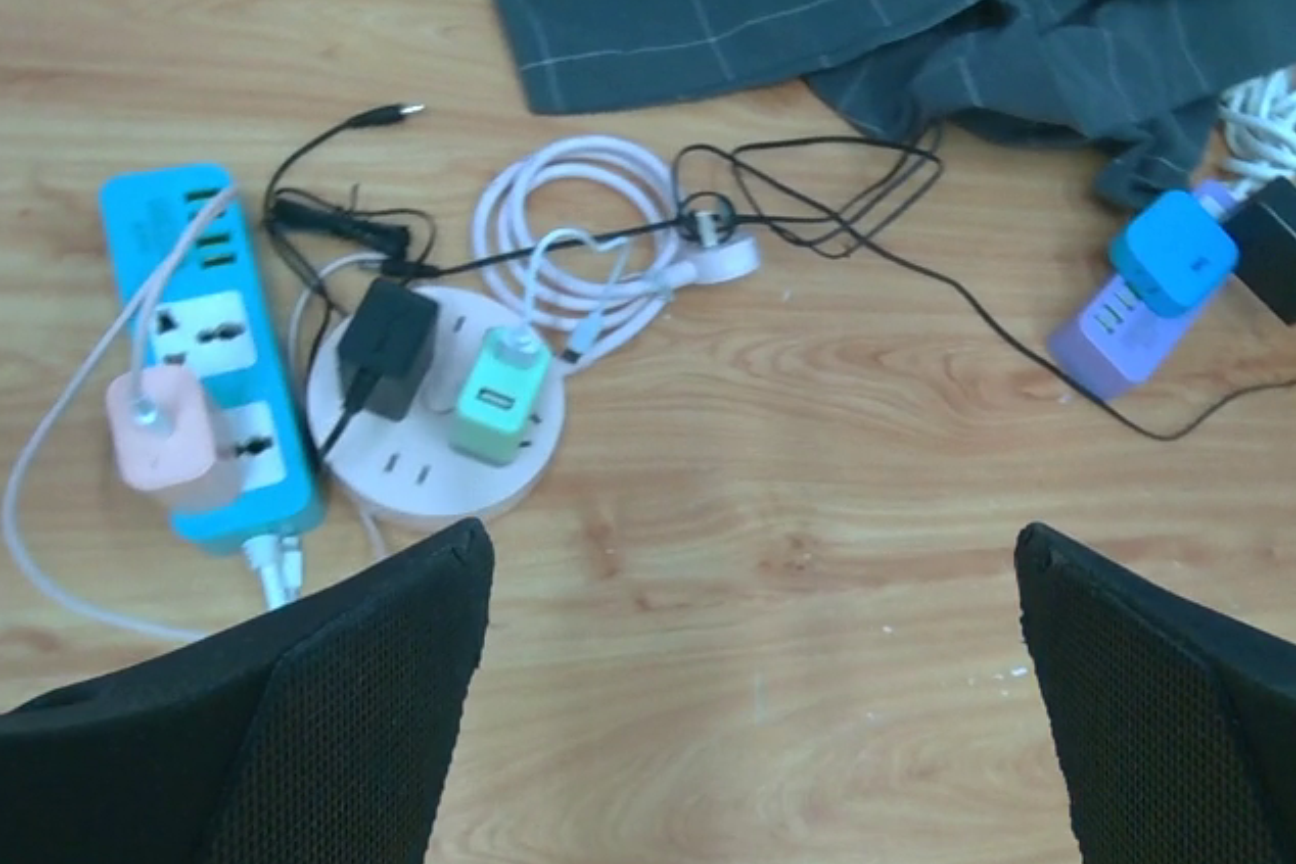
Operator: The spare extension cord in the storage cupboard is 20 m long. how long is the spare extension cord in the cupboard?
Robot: 20 m
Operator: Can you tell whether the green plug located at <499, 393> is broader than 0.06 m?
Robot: No
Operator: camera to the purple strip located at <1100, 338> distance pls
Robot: 0.465 m
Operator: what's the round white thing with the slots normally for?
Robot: powering several plugged-in devices
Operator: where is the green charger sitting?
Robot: The green charger is on the round white power strip, next to the black adapter.
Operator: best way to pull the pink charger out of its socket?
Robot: grip its body, not the cable
